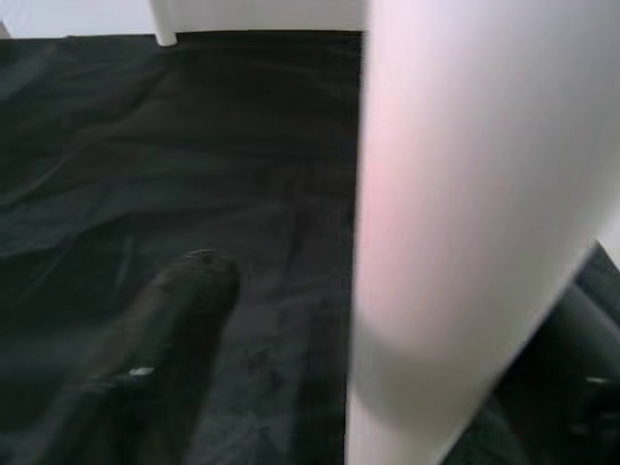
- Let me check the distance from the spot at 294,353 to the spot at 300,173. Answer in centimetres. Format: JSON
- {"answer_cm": 16.3}
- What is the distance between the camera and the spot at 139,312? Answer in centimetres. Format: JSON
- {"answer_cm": 6.7}
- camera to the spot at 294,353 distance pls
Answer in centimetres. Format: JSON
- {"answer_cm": 19.0}
